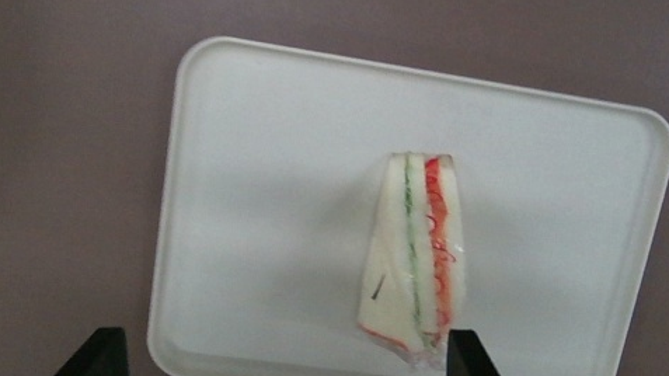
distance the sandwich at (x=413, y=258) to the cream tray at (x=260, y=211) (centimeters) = 12.1
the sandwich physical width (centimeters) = 7.3
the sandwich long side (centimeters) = 15.7
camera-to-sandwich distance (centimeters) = 41.2
